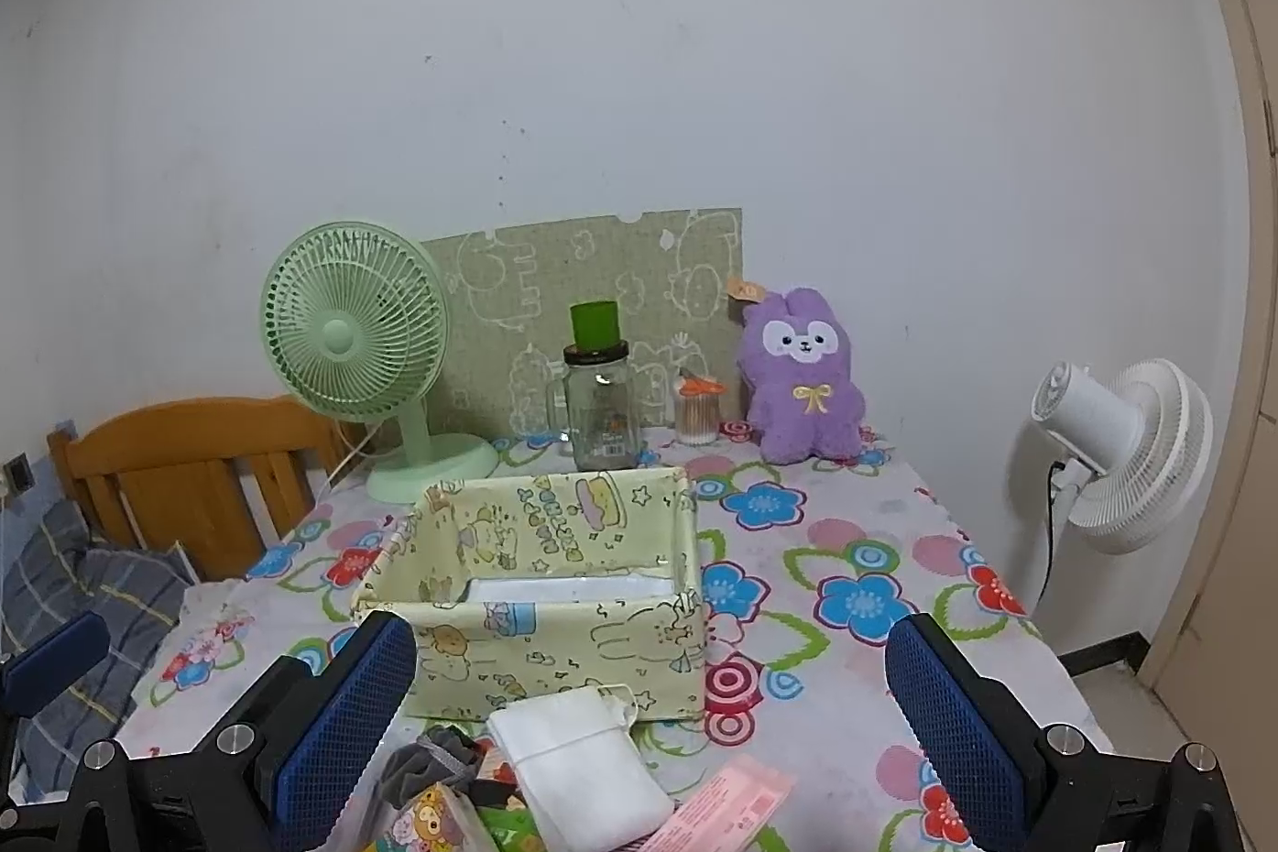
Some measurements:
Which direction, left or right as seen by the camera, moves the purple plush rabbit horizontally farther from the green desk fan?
Right.

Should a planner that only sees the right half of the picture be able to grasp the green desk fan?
No.

